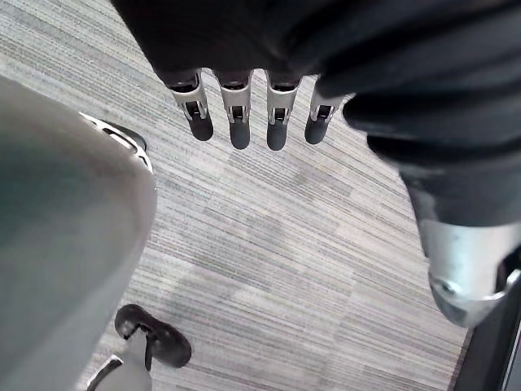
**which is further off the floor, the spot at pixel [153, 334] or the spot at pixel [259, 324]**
spot at pixel [153, 334]

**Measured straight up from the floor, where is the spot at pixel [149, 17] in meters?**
0.513

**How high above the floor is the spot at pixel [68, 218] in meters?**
0.448

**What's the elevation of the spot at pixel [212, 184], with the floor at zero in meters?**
0.000

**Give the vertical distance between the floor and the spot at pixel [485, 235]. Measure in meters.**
0.530

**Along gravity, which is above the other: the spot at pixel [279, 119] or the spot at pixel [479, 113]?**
spot at pixel [479, 113]

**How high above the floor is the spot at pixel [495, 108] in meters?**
0.549

